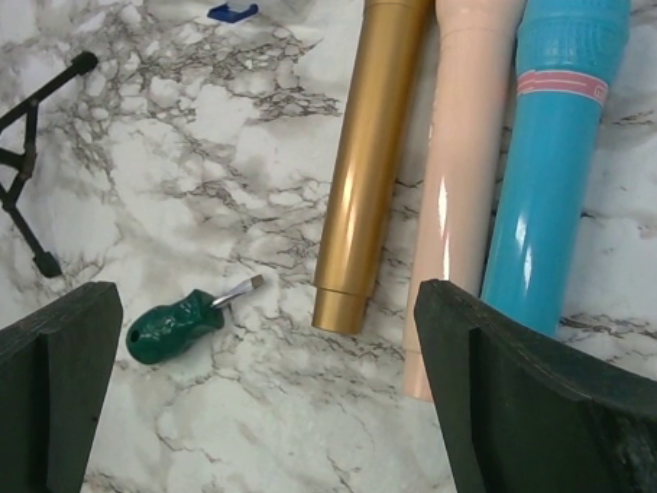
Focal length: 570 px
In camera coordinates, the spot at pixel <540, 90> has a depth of 9.6 inches.
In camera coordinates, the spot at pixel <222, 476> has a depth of 13.0 inches.
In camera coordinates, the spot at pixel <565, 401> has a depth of 2.9 inches.
